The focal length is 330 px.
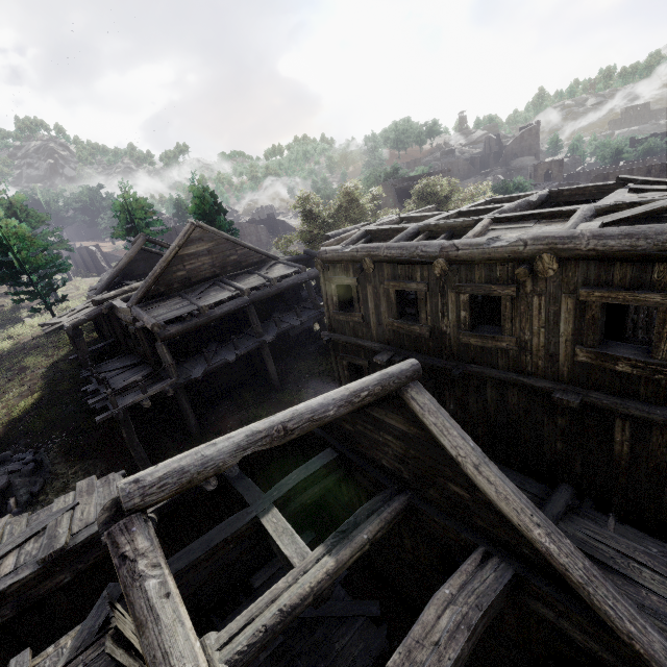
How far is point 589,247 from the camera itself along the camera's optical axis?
5469 mm

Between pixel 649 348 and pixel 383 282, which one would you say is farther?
pixel 383 282

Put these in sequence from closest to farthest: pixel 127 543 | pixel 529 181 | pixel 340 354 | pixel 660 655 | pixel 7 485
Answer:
1. pixel 127 543
2. pixel 660 655
3. pixel 340 354
4. pixel 7 485
5. pixel 529 181

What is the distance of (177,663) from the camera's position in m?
3.17

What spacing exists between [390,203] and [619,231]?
36.5 metres

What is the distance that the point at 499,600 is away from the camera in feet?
16.8

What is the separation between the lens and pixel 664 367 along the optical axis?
209 inches

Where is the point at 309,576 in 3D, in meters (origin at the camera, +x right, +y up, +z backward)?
(-0.42, -4.22, -5.78)

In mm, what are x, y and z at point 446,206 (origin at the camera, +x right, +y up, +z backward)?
(8413, 9421, -24812)

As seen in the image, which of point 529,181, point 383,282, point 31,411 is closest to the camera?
point 383,282

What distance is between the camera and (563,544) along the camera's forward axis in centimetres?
479

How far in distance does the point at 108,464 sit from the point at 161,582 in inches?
575

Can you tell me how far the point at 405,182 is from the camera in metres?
38.4

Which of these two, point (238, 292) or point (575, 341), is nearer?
point (575, 341)

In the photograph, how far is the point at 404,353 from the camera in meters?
9.42

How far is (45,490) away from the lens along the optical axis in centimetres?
1432

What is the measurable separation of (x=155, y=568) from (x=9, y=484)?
1633cm

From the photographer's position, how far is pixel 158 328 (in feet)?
46.6

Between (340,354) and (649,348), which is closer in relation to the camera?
(649,348)

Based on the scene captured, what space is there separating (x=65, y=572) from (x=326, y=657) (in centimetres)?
676

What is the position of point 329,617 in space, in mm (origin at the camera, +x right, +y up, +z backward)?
(-104, -8116, -9531)

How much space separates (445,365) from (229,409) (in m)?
12.5

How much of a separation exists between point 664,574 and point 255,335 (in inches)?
621
